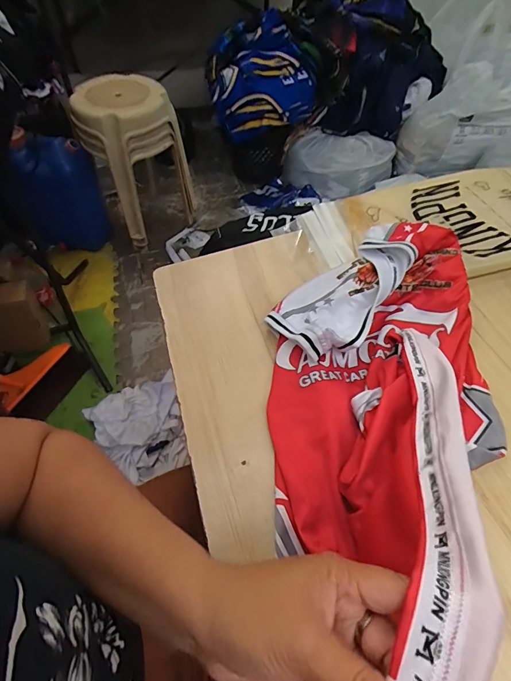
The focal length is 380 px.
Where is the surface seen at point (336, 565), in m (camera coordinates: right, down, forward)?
(0.045, 0.126, 0.210)

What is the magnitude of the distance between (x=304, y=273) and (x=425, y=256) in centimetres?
17.0

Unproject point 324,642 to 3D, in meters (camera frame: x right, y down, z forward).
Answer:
(0.032, 0.140, 0.174)

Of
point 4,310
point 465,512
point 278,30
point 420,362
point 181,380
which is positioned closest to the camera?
point 465,512

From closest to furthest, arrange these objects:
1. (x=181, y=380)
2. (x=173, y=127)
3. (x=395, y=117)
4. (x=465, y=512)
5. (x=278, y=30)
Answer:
1. (x=465, y=512)
2. (x=181, y=380)
3. (x=173, y=127)
4. (x=278, y=30)
5. (x=395, y=117)

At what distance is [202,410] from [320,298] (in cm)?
21.9

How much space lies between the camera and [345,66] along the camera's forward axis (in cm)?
151.8

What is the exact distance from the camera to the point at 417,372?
0.427m

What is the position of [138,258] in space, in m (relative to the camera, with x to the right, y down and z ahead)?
(-0.488, -0.341, 1.565)

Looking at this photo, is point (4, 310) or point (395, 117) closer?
point (4, 310)

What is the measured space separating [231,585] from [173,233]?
1.587 meters

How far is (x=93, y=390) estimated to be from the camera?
118.1cm

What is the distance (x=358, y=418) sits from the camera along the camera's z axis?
42.6cm

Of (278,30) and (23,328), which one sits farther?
(278,30)

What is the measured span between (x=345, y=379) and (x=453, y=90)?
1.583m

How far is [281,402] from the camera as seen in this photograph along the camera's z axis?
454mm

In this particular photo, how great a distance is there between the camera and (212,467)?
0.428m

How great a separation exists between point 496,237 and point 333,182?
4.045 ft

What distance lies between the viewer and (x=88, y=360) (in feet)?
3.910

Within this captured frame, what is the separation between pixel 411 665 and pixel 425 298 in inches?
16.74

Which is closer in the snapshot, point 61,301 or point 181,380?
point 181,380

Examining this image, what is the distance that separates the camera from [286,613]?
0.182m

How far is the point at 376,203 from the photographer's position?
0.621 metres
